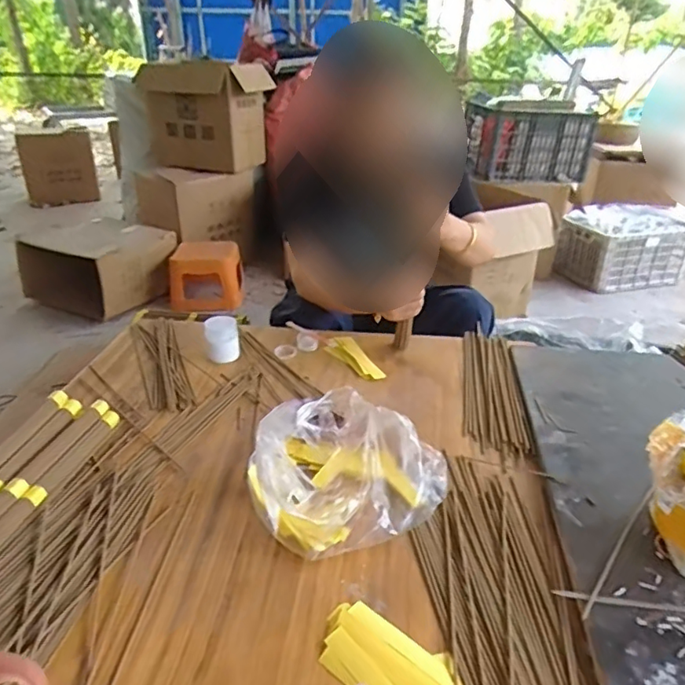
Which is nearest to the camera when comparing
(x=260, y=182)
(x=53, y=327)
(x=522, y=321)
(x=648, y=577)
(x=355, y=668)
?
(x=355, y=668)

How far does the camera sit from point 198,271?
6.616ft

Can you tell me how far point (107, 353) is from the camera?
0.936 m

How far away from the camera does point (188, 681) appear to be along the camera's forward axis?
1.552 feet

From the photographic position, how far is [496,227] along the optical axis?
1732 millimetres

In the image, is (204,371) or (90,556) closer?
(90,556)

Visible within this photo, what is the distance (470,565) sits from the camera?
0.570 m

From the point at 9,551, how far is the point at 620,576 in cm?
62.3

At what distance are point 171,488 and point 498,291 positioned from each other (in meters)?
1.469

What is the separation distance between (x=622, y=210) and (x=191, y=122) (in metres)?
1.815

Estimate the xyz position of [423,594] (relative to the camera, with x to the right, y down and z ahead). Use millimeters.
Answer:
(80, 250, 543)

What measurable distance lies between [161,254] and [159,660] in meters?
1.734

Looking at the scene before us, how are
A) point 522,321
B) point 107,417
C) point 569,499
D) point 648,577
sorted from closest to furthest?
1. point 648,577
2. point 569,499
3. point 107,417
4. point 522,321

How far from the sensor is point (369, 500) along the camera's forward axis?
0.604 meters

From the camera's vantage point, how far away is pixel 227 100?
204.6 cm

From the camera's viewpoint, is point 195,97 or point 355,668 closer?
point 355,668

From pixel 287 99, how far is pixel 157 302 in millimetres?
1111

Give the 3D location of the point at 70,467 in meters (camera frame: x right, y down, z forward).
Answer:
(-0.341, 0.157, 0.687)

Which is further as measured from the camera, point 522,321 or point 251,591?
point 522,321

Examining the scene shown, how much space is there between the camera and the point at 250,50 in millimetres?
2347

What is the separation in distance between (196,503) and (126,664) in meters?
0.193

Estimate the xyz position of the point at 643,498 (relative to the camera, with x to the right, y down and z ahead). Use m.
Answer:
(0.346, 0.179, 0.630)

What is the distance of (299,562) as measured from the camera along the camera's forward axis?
0.578 metres
